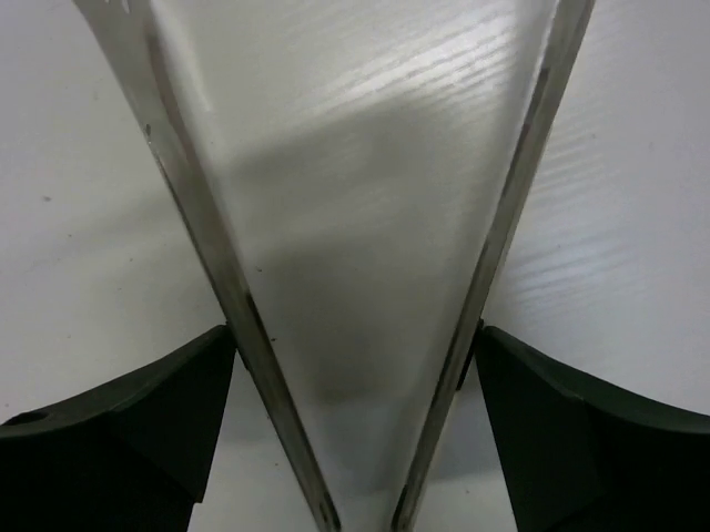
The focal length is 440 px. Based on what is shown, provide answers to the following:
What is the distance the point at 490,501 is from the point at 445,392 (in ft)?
0.176

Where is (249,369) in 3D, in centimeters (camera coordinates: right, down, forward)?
(-4.3, 3.7, 16.3)

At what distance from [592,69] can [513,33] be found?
0.082 feet

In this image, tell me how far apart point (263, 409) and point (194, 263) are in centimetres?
6.2

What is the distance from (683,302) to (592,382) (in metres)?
0.074

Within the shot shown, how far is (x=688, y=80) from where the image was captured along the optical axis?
12.2 cm

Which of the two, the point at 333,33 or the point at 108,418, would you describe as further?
the point at 333,33

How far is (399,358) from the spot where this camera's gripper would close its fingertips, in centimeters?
2.0

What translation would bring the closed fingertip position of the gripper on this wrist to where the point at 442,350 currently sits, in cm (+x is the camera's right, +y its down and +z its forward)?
(3.1, 0.6, 0.5)

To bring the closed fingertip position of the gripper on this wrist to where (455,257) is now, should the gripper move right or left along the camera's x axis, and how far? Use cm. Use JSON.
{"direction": "right", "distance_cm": 3.3}

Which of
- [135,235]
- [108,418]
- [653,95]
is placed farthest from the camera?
[135,235]

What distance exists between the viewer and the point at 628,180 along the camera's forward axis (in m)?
0.131

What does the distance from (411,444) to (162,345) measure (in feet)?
0.333

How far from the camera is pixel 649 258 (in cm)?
13.8

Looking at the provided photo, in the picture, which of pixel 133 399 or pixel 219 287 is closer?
pixel 133 399

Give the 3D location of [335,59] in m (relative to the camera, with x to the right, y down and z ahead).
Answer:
(-0.008, -0.062, 0.128)

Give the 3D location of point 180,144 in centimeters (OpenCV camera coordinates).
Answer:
(-5.9, -4.1, 13.9)

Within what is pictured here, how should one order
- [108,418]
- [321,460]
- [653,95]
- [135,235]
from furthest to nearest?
[321,460], [135,235], [653,95], [108,418]

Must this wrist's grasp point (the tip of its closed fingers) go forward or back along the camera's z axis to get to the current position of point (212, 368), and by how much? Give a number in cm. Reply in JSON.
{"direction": "back", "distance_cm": 2.3}

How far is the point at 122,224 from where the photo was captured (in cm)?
14.9

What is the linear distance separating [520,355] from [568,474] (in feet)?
0.110

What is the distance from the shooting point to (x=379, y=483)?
174 millimetres

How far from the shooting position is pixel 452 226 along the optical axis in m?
0.140

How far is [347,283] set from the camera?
0.149 metres

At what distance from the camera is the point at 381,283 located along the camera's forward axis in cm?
14.8

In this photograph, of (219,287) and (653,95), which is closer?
(653,95)

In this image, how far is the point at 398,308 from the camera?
0.150 metres
